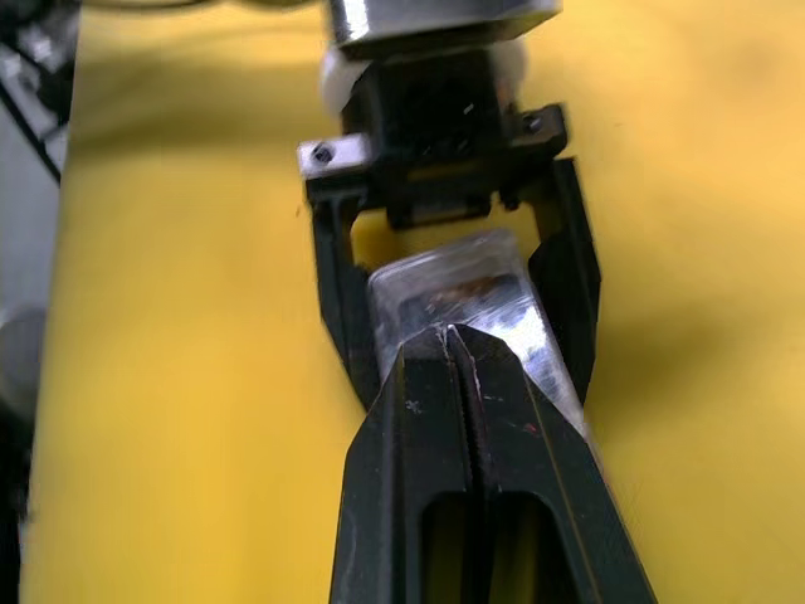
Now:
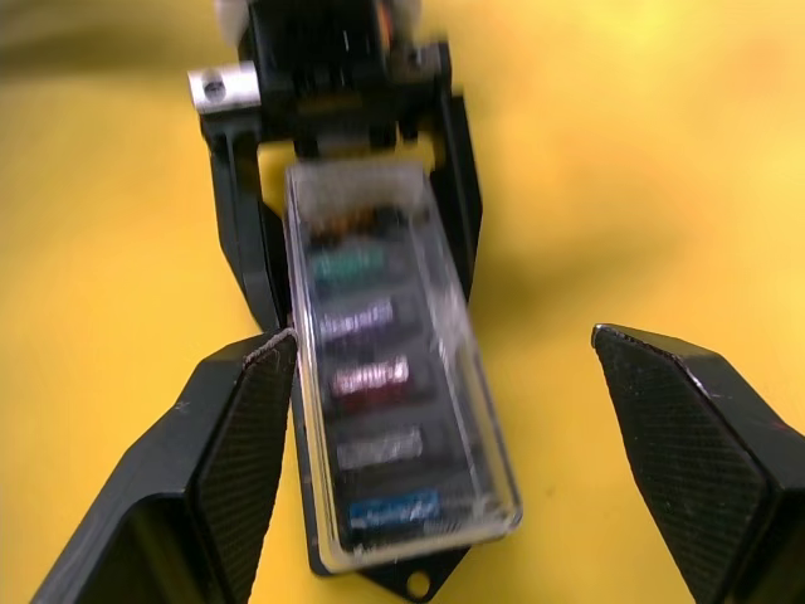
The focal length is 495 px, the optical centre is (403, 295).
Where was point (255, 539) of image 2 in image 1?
on the gripper
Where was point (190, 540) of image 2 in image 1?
on the gripper
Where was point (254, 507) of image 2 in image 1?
on the gripper
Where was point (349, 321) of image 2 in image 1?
moved
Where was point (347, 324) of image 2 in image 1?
moved
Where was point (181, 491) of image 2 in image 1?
on the gripper
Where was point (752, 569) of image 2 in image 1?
on the gripper
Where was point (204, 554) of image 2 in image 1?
on the gripper
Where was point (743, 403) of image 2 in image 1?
on the gripper
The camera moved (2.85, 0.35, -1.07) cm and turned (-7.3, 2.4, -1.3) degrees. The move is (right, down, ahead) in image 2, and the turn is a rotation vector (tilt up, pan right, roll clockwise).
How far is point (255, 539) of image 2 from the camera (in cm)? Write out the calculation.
In image 1: it moves with the camera, so can't triangulate
Estimated depth ≈ 7.4 cm
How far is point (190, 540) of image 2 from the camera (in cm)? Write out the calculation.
In image 1: it moves with the camera, so can't triangulate
Estimated depth ≈ 5.8 cm
